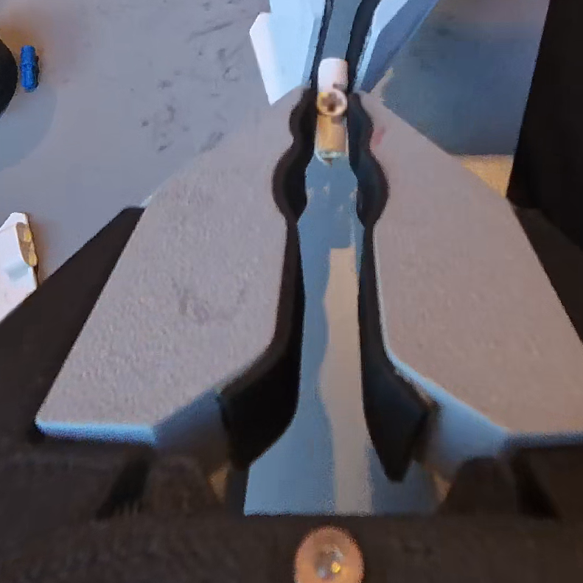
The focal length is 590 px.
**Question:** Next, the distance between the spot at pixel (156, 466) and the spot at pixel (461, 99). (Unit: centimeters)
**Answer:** 14.8

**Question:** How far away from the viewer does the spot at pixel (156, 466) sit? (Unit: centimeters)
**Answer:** 6.8

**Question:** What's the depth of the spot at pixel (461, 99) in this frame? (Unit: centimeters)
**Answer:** 17.5

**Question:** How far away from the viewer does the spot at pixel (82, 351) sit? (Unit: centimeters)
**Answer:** 7.8

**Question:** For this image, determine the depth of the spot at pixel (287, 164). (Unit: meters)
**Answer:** 0.103

